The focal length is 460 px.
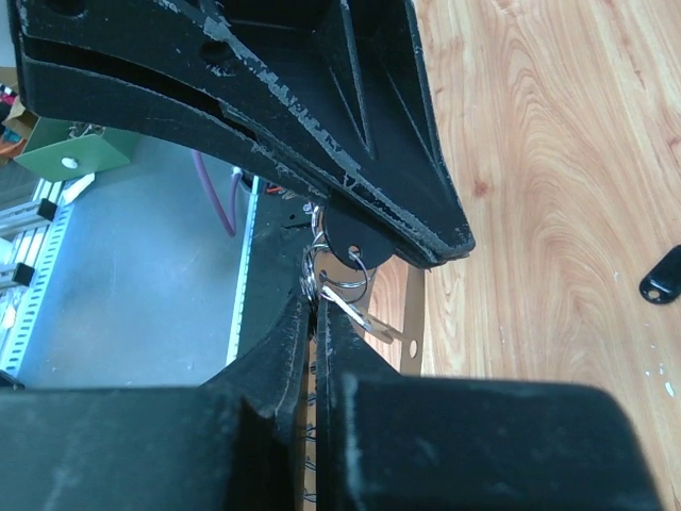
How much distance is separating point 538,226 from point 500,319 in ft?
0.272

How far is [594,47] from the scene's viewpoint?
421mm

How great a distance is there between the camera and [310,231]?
45.6cm

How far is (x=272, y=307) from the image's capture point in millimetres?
439

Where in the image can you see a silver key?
(361, 317)

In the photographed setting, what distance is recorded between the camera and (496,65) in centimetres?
45.8

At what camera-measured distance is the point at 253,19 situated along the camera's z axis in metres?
0.120

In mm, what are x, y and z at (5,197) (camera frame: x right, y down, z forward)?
(-2012, -349, 2599)

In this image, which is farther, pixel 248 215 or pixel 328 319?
pixel 248 215

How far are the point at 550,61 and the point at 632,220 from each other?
0.589 ft

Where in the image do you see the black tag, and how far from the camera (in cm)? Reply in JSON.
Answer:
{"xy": [354, 241], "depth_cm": 12.6}

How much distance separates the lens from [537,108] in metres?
0.418

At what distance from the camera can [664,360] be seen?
0.302m

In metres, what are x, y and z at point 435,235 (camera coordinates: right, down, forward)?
(0.025, -0.005, 0.122)

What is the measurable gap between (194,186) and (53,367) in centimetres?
28.1

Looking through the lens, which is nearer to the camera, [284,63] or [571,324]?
[284,63]

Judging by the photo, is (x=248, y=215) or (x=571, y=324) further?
(x=248, y=215)

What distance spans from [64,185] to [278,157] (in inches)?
28.62

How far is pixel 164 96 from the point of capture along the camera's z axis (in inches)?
4.44
